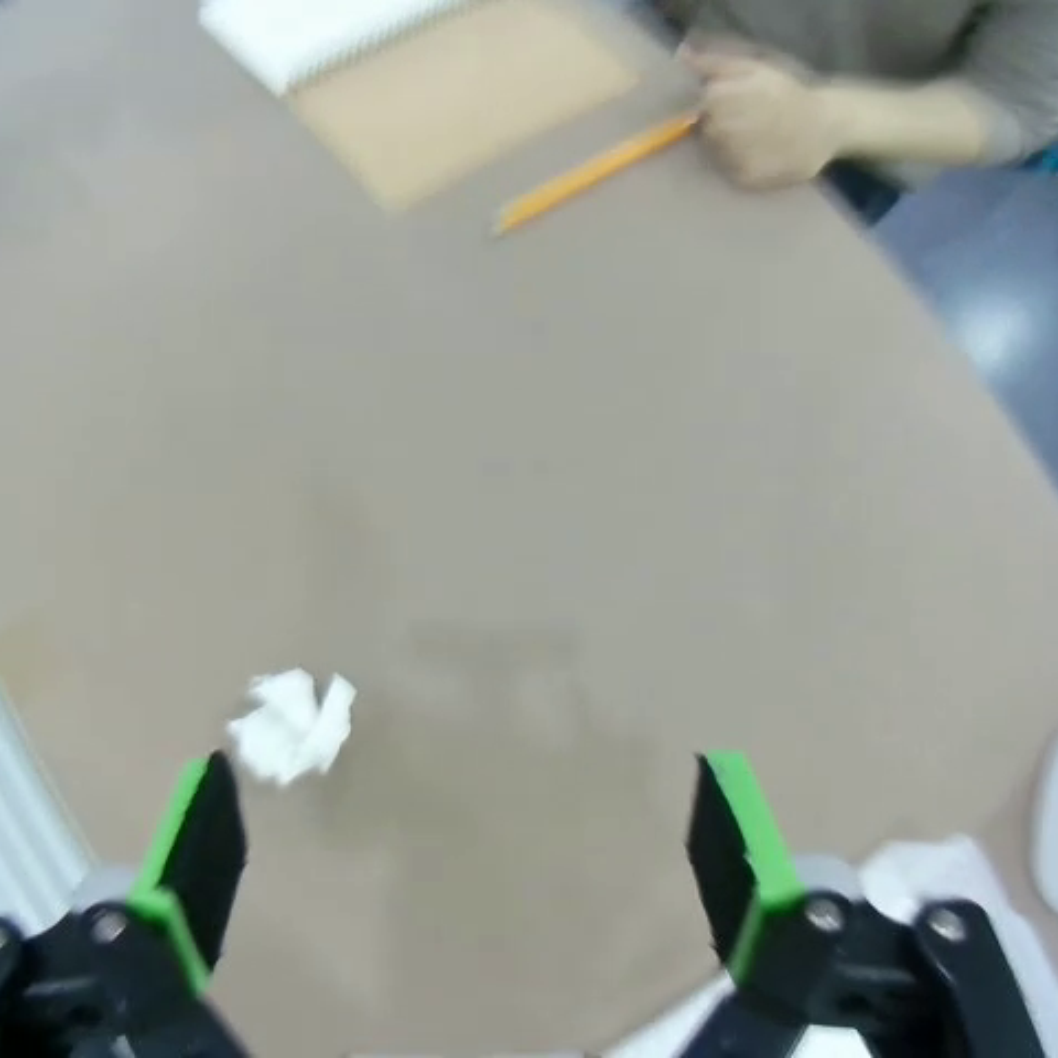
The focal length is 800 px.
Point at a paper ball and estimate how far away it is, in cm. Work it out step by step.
Location: (294, 726)
Endpoints: (279, 786), (299, 668)
Apparent size = √((299 - 279)² + (786 - 668)²) = 120 px
Actual size ≈ 5.8 cm
Distance from the camera = focal length × actual size / apparent size = 800 × 5.8 / 120 = 38.7 cm
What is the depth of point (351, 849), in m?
0.379
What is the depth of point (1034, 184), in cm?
154.5
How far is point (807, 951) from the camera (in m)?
0.083
